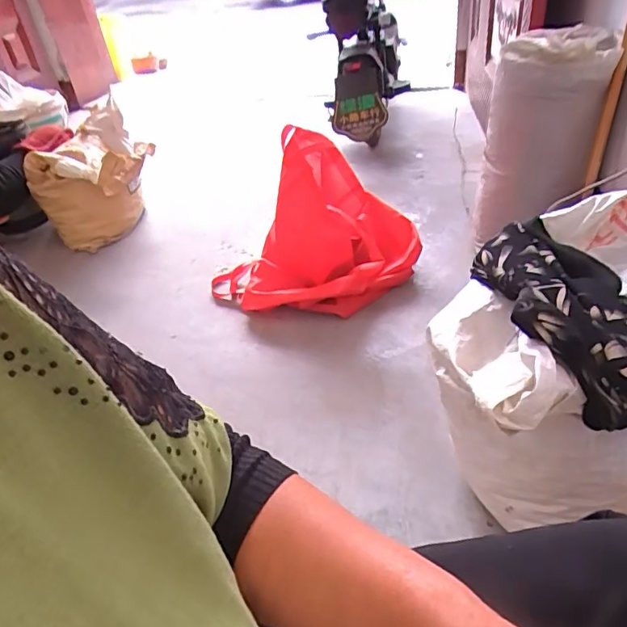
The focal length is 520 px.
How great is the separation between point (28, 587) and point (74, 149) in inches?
76.53

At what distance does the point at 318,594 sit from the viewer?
269 mm

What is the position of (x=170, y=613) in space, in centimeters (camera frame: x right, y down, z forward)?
(-5.5, 11.6, 19.9)

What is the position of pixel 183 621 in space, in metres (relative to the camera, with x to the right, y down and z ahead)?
(-0.051, 0.121, 0.203)

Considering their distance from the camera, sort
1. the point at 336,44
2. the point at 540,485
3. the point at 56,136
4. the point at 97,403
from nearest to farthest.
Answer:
the point at 97,403 → the point at 540,485 → the point at 56,136 → the point at 336,44

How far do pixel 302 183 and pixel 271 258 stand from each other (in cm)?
24.7

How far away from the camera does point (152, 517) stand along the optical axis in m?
0.208

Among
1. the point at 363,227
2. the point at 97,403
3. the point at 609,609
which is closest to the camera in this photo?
the point at 97,403

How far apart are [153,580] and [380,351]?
1.063 metres

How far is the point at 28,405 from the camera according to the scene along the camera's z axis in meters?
0.181

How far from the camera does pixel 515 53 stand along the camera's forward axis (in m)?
1.256

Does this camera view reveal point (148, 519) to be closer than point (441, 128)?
Yes

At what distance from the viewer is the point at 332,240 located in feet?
4.428

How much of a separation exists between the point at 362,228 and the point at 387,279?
186mm

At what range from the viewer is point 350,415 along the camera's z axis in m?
1.099

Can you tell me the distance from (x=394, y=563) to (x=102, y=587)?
5.64 inches

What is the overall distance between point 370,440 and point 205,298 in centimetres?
71.3

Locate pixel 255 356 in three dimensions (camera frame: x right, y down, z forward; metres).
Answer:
(-0.145, 0.108, 1.295)

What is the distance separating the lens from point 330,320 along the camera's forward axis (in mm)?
1381

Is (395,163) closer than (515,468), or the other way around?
(515,468)

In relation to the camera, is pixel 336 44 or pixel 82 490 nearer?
pixel 82 490

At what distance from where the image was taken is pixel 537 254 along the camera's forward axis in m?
0.710

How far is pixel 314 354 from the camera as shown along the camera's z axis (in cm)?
129.1
